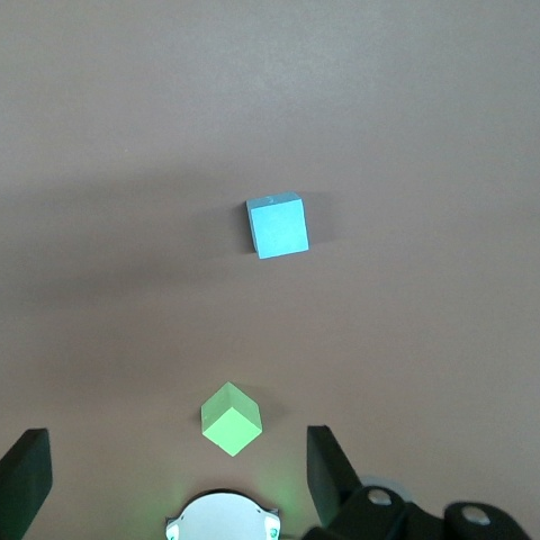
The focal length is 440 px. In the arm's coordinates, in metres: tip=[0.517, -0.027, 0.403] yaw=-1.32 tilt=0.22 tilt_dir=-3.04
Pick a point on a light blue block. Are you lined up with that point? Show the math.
Light blue block: at (277, 216)
Where the gripper would land: (206, 211)
Error right in the image ≈ 0.081 m
Error up in the image ≈ 0.006 m
Image right, in the arm's axes = (cos(yaw), sin(yaw)) = (cos(-1.32), sin(-1.32)) = (0.248, -0.969)
Image up, in the arm's axes = (-sin(yaw), cos(yaw)) = (0.969, 0.248)
Move = error right × image right + error up × image up = 0.081 × (0.248, -0.969) + 0.006 × (0.969, 0.248) = (0.026, -0.077) m
New position = tip + move = (0.517, -0.027) + (0.026, -0.077) = (0.543, -0.104) m
Distance to move = √(0.026² + (-0.077)²) = 0.081 m
Lined up (within 0.02 m)? 0.081 ≥ 0.02, so no
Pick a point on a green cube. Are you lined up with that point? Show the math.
Green cube: at (230, 415)
Where the gripper would land: (206, 211)
Error right in the image ≈ 0.028 m
Error up in the image ≈ -0.264 m
Image right, in the arm's axes = (cos(yaw), sin(yaw)) = (cos(-1.32), sin(-1.32)) = (0.248, -0.969)
Image up, in the arm's axes = (-sin(yaw), cos(yaw)) = (0.969, 0.248)
Move = error right × image right + error up × image up = 0.028 × (0.248, -0.969) + (-0.264) × (0.969, 0.248) = (-0.249, -0.093) m
New position = tip + move = (0.517, -0.027) + (-0.249, -0.093) = (0.268, -0.120) m
Distance to move = √((-0.249)² + (-0.093)²) = 0.266 m
Lined up (within 0.02 m)? 0.266 ≥ 0.02, so no
